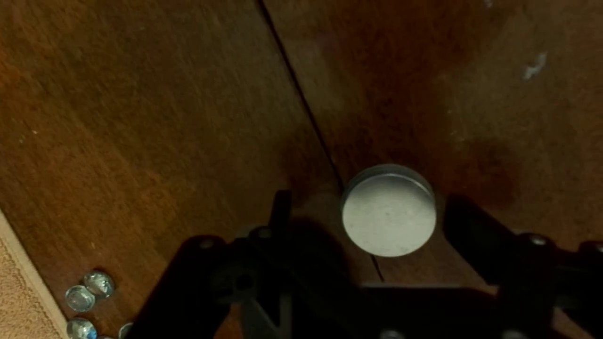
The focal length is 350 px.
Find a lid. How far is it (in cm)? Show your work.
Location: (389, 214)
Edges: (341, 210), (436, 210)
Apparent span = 436 − 341 = 95 px
Physical span ≈ 4.1 cm
Distance = focal length × physical span ÷ apparent span = 350 × 4.1 ÷ 95 = 15.1 cm
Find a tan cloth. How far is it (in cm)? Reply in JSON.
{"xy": [24, 282], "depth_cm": 22.2}
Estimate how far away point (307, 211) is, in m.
0.175
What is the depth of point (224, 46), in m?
0.153
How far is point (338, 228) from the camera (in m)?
0.176
